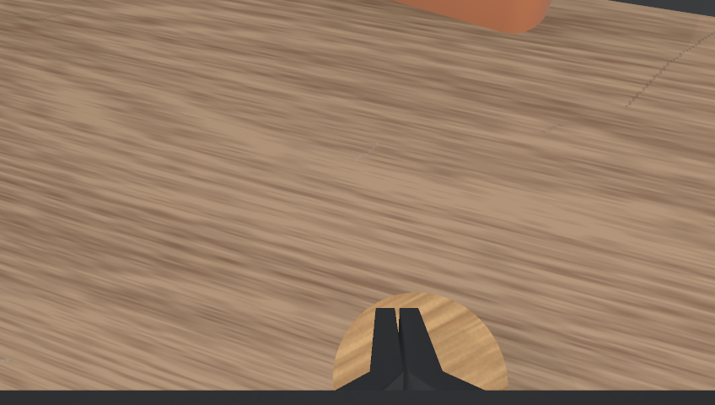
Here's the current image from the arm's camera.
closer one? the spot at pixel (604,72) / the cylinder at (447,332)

The cylinder at (447,332).

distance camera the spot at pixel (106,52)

Roughly 0.204 metres.

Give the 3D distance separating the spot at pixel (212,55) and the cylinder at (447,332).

Roughly 0.132 metres.

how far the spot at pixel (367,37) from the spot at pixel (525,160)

Roughly 0.070 metres.

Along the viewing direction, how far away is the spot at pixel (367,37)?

Roughly 0.188 metres.

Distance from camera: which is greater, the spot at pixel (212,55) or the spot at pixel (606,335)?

The spot at pixel (212,55).

